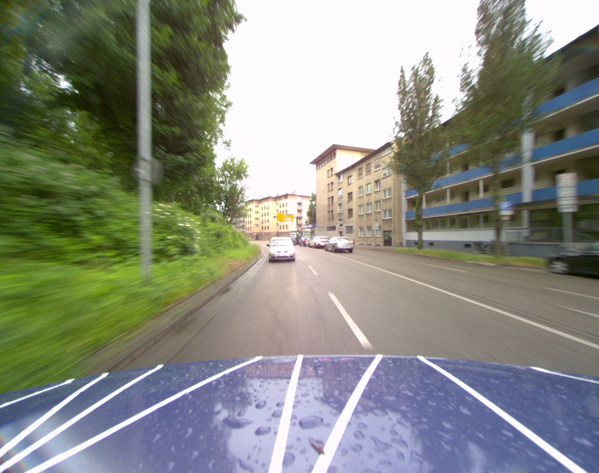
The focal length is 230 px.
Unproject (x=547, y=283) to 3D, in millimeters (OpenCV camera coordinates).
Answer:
(8377, 1599, 7784)

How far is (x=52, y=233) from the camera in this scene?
6024mm

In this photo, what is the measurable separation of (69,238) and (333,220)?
41202 millimetres

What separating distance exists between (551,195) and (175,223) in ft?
68.1

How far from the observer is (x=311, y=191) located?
68.7 m

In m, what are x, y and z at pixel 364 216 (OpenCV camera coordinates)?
(9.90, -3.08, 35.50)

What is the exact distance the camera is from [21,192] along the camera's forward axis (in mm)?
5346

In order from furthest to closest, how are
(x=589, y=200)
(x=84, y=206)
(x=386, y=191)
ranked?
(x=386, y=191) > (x=589, y=200) > (x=84, y=206)

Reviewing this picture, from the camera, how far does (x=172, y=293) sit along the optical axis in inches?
216

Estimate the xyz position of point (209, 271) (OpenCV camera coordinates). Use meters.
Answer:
(-2.94, 1.15, 7.69)

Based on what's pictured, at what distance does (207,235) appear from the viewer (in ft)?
45.0

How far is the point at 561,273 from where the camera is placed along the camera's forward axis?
8835 mm

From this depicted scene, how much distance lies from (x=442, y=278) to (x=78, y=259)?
11.5m

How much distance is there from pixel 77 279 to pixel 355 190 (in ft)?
121

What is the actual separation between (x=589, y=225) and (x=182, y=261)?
1995 centimetres

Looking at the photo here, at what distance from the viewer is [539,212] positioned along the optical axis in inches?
623

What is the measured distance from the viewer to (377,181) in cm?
3216

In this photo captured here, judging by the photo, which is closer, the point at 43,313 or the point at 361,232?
the point at 43,313

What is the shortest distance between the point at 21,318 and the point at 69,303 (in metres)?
0.57

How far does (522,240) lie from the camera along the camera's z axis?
15672mm

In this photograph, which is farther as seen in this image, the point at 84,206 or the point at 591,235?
the point at 591,235

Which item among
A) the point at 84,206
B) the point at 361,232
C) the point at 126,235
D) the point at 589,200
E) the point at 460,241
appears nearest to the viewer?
the point at 84,206

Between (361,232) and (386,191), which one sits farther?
(361,232)
